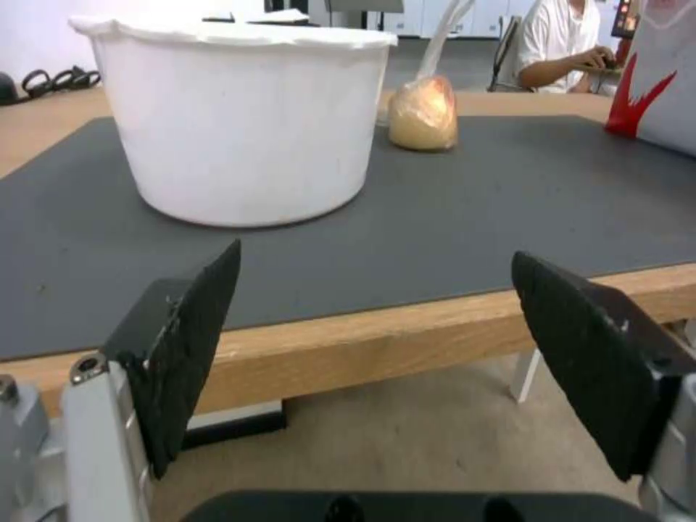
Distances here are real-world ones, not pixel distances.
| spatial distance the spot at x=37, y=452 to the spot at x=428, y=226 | 23.0 cm |
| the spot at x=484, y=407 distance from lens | 117.6 cm |
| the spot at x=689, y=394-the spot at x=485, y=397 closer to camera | the spot at x=689, y=394 |
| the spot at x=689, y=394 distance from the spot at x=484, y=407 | 122.7 cm |
